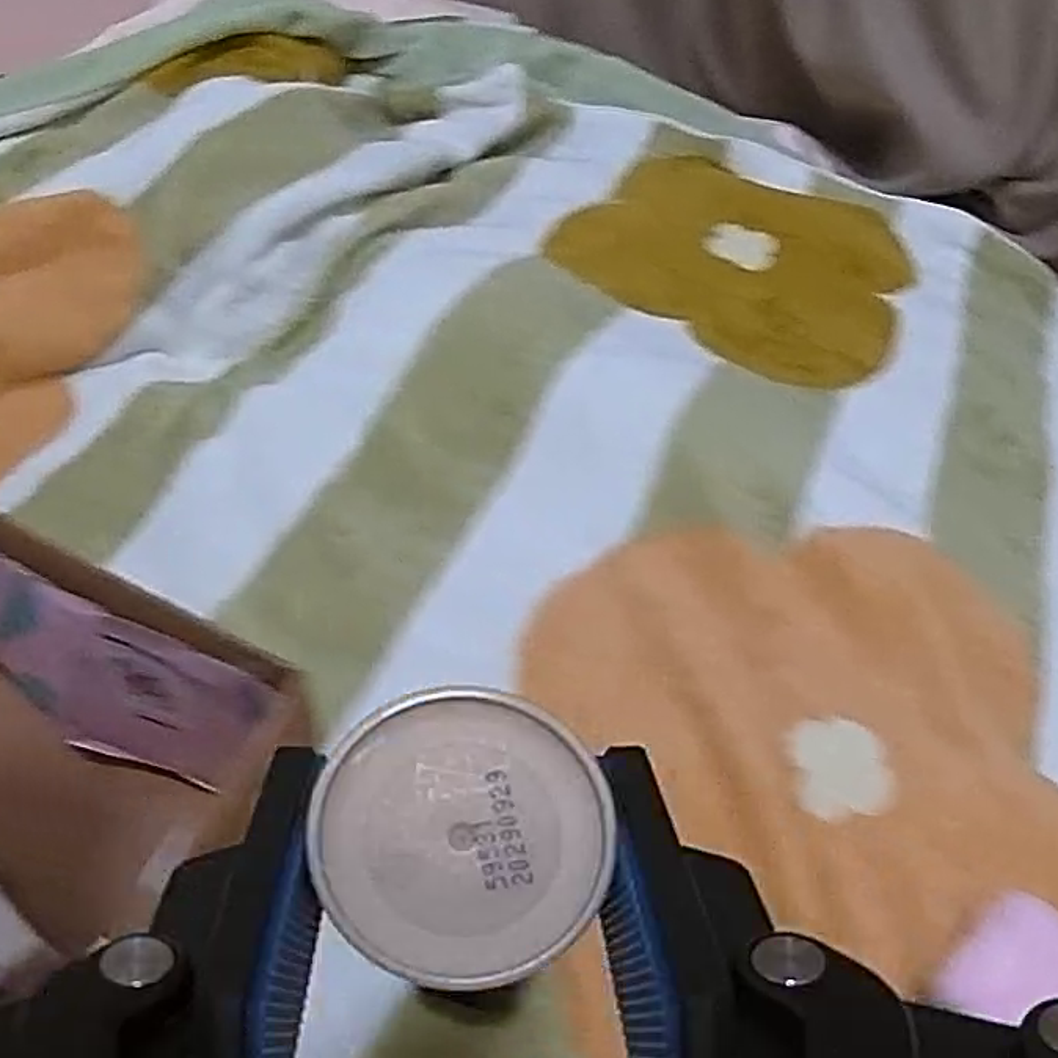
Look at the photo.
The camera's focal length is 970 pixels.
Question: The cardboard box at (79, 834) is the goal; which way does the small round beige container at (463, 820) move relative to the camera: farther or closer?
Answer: farther

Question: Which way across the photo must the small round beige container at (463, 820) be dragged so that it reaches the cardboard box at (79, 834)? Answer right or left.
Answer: left

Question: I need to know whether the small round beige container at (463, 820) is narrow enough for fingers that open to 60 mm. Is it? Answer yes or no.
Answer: yes

